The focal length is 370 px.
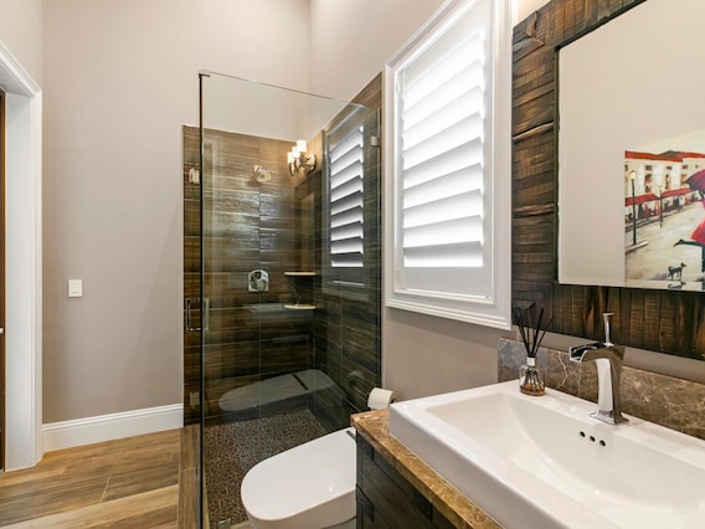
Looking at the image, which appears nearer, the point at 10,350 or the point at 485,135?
the point at 485,135

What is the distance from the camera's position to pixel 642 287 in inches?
34.6

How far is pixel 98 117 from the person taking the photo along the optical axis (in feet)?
8.74

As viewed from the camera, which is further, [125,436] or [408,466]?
[125,436]

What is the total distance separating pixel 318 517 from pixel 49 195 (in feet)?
8.76

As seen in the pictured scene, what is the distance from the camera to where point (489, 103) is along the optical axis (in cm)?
129

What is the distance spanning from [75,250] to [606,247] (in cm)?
308

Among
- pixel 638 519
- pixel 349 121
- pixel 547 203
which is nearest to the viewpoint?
pixel 638 519

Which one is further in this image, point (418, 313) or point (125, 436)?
point (125, 436)

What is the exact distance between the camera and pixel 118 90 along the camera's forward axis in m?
2.71

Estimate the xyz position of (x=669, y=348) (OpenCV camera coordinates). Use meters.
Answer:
(0.71, 0.19, 0.82)

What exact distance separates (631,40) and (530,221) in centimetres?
51

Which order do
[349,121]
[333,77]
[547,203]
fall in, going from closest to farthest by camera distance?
[547,203]
[349,121]
[333,77]

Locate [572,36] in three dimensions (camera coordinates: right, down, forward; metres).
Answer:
(0.62, -0.64, 1.03)

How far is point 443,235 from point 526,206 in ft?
1.37

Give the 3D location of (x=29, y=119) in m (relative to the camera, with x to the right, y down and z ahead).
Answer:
(-2.00, -0.90, 2.33)

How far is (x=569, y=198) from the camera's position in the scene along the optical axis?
1055 mm

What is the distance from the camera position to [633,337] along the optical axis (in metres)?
0.89

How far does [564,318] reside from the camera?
3.46 ft

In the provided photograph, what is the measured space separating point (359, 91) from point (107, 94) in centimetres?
184

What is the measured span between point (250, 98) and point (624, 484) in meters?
2.36

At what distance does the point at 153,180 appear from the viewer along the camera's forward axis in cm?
280

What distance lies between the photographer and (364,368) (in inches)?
85.8
